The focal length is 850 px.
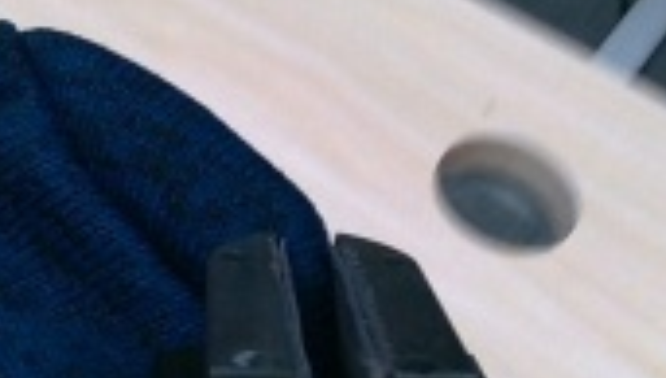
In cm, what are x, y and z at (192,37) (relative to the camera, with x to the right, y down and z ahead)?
(-5.4, -5.7, 31.9)

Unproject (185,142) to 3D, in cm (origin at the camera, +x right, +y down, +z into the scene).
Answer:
(-2.0, -0.6, 11.1)

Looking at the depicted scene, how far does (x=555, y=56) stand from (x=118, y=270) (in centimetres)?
28.0

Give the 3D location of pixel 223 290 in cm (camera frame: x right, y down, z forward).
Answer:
(-1.2, 1.1, 9.0)

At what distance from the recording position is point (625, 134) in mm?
333

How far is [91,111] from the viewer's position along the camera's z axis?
0.113 meters

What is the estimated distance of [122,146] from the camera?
11.0 cm

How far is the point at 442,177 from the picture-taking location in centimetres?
30.6

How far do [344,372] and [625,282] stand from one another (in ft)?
0.724

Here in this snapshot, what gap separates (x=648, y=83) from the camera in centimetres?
144.2

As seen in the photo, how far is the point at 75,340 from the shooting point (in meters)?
0.100

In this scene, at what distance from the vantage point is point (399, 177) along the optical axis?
0.297m

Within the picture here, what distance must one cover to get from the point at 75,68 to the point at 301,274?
0.149 ft

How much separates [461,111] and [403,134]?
1.07 inches

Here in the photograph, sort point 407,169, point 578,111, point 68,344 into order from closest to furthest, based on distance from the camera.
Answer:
point 68,344 → point 407,169 → point 578,111

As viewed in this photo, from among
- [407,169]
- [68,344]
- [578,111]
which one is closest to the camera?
[68,344]

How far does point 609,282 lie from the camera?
0.943ft

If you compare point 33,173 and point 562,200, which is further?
point 562,200

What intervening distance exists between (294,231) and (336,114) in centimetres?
20.2

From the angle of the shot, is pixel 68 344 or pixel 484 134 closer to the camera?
pixel 68 344

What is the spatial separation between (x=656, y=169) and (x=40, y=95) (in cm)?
26.0

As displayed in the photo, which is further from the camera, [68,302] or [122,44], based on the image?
[122,44]

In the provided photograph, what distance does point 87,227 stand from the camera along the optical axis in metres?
0.105
